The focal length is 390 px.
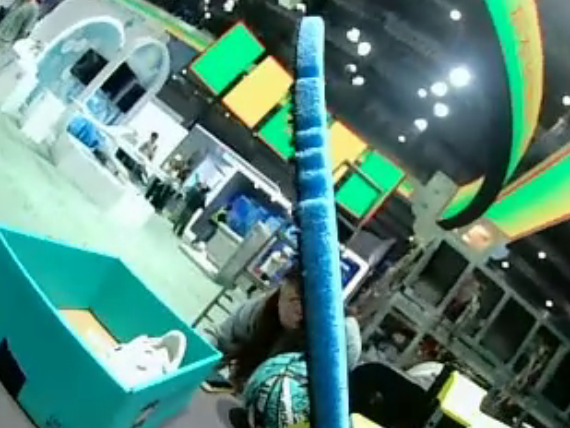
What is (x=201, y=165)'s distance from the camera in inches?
290.05

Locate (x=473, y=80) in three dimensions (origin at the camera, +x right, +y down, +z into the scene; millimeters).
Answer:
(2598, -2041, 4969)

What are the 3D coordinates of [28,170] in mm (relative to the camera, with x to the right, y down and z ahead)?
(-3084, -636, 3926)

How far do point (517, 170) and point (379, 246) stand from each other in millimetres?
3081

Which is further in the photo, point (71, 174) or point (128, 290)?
point (71, 174)

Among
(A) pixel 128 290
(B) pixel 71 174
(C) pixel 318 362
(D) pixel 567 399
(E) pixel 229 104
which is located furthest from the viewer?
(E) pixel 229 104

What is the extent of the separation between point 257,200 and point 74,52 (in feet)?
14.911

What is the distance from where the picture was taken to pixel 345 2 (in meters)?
5.755

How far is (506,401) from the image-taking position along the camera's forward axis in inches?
76.87

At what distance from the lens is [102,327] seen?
73.0cm

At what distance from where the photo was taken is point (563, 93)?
13.770 ft

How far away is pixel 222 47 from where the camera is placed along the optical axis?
7.154m

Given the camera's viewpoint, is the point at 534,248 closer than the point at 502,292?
No

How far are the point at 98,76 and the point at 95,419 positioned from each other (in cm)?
627.5

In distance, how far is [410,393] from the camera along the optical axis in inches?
11.35

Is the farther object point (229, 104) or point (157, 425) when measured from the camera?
point (229, 104)

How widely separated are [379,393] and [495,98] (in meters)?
5.340

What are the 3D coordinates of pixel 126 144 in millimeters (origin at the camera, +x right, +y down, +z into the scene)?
(-2500, -1134, 5729)

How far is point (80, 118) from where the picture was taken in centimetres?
523.9

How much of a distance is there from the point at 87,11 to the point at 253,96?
147.70 inches

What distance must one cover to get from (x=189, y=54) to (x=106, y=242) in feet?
15.717

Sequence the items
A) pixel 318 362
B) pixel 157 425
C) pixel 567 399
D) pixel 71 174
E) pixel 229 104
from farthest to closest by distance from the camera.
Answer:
1. pixel 229 104
2. pixel 71 174
3. pixel 567 399
4. pixel 157 425
5. pixel 318 362

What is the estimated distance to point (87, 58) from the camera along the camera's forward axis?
591.2 cm
